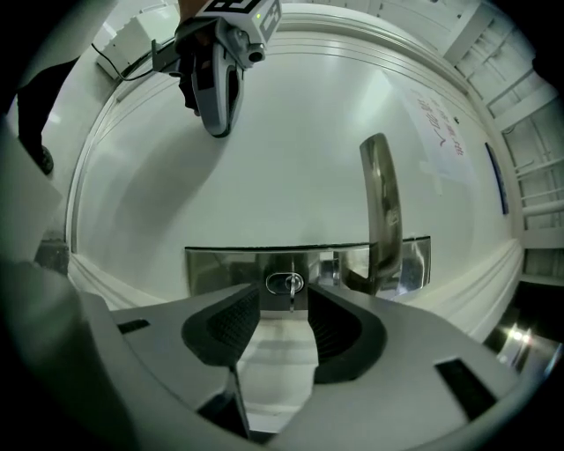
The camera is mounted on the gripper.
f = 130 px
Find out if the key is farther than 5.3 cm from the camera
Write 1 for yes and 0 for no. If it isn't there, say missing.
1
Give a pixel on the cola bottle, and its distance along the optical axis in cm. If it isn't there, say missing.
missing
